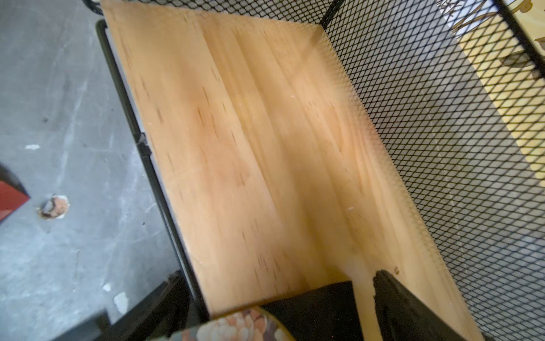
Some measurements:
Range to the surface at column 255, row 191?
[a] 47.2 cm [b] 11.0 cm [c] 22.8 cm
b
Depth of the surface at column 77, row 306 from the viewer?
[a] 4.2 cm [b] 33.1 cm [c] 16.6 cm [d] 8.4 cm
d
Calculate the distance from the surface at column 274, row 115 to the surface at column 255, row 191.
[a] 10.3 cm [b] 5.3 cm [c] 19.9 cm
b
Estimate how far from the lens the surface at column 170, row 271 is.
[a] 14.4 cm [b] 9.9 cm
b
